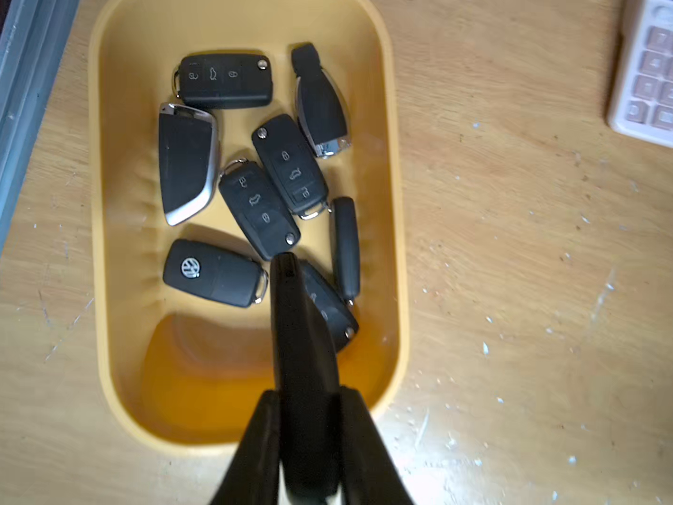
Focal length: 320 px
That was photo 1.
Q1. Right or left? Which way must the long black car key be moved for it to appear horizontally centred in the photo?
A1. right

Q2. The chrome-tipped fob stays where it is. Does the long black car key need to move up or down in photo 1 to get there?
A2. up

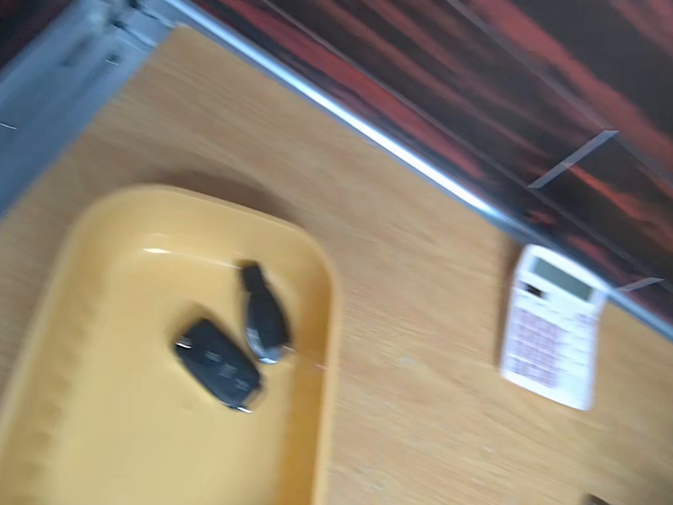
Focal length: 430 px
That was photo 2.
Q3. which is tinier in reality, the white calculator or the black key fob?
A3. black key fob

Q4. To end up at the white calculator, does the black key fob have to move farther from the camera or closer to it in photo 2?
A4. farther

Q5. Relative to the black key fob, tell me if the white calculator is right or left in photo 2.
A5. right

